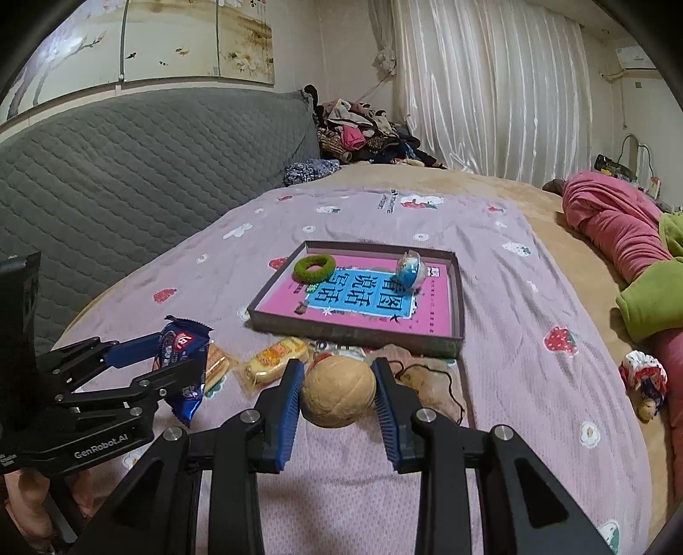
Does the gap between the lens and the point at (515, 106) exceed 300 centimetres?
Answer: No.
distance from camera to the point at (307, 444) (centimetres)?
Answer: 22.2 centimetres.
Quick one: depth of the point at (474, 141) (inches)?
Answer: 74.3 inches.
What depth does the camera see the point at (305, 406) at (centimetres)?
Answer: 9.7 centimetres.
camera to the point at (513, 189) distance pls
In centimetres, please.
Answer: 102.8 centimetres.
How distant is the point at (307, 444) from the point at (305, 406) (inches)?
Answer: 6.3 inches.
